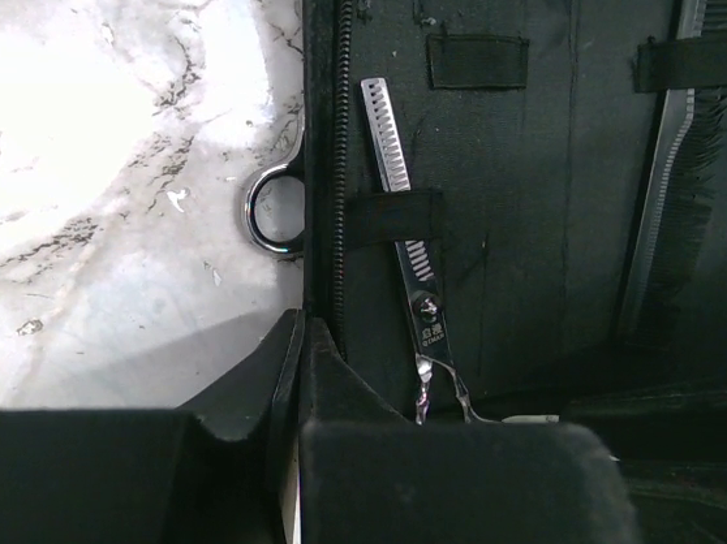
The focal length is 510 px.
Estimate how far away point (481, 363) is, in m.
0.188
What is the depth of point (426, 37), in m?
0.159
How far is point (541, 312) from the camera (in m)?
0.194
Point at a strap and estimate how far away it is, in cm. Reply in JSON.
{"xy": [700, 61], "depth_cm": 19.2}
